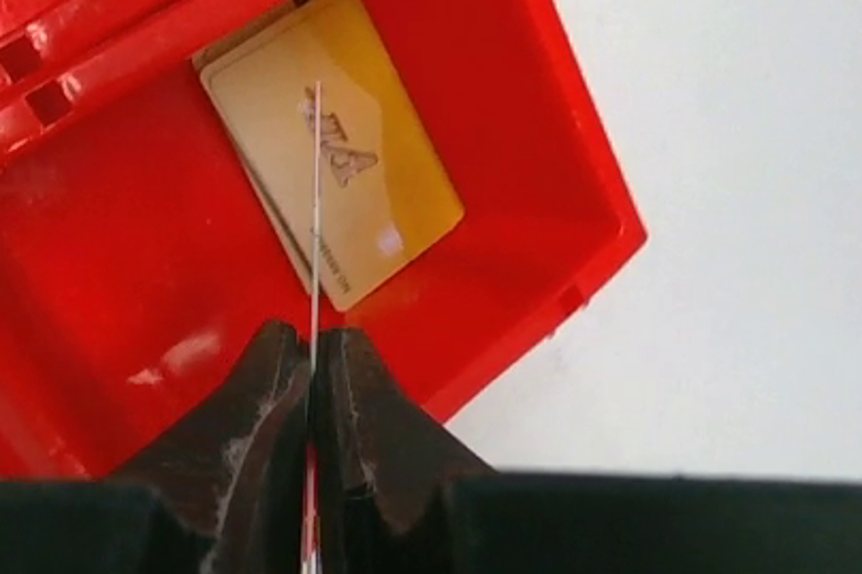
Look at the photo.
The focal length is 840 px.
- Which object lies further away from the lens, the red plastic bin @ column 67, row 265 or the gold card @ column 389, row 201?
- The gold card is further.
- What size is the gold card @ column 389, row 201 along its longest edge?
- around 88 millimeters
